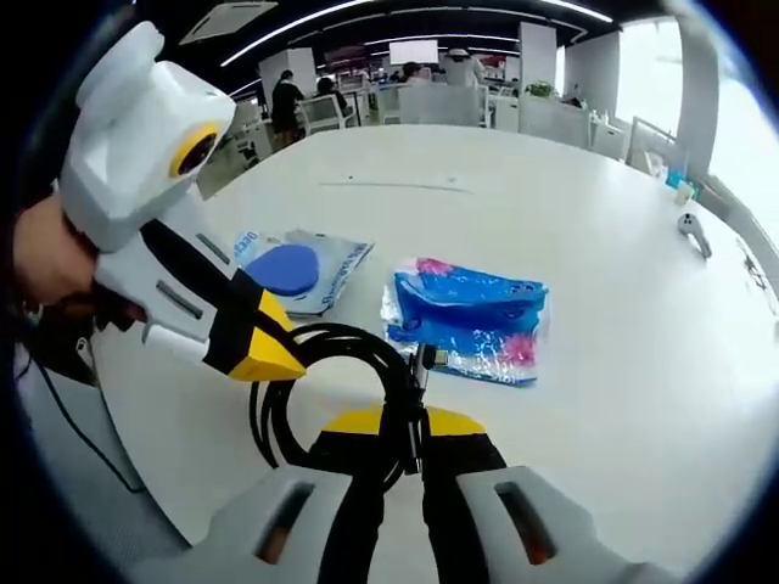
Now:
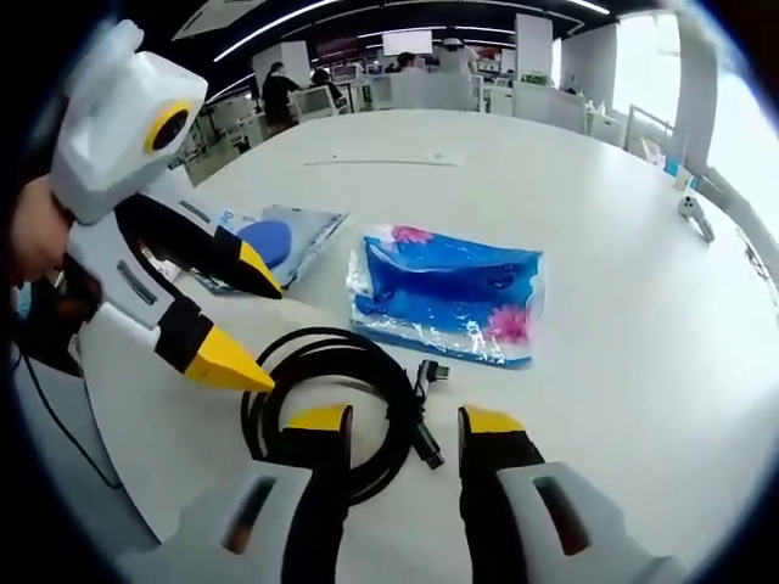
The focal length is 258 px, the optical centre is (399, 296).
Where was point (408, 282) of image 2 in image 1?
[434, 314]
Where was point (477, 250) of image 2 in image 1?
[492, 282]
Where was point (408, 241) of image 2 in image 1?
[430, 273]
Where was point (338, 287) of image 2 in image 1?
[372, 316]
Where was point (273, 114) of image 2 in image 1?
[279, 122]
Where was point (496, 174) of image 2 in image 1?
[506, 200]
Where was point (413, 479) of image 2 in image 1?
hidden
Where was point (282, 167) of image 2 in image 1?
[299, 185]
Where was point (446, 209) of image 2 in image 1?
[462, 239]
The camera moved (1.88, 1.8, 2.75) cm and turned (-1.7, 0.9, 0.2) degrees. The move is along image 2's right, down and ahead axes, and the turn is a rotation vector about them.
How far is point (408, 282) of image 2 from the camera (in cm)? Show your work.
In image 1: (434, 314)
Lens distortion: small
Corrected for the turn = (434, 314) rotated by (1.7, -0.9, -0.2) degrees = (430, 306)
Shift in y = 306 - 282 = 24 px
Pixels from centre = 306 - 296 = 10 px
Depth = (focal length * move down - pixels from centre * move ahead) / shift = (258 * 1.8 - 10 * 2.75) / 24 = (464.4 - 27.5) / 24 = 436.9 / 24 = 18.2 cm
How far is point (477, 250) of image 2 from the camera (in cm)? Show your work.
In image 1: (492, 282)
Lens distortion: small
Corrected for the turn = (492, 282) rotated by (1.7, -0.9, -0.2) degrees = (488, 274)
Shift in y = 274 - 250 = 24 px
Pixels from centre = 274 - 296 = -22 px
Depth = (focal length * move down - pixels from centre * move ahead) / shift = (258 * 1.8 - (-22) * 2.75) / 24 = (464.4 - (-60.5)) / 24 = 524.9 / 24 = 21.9 cm
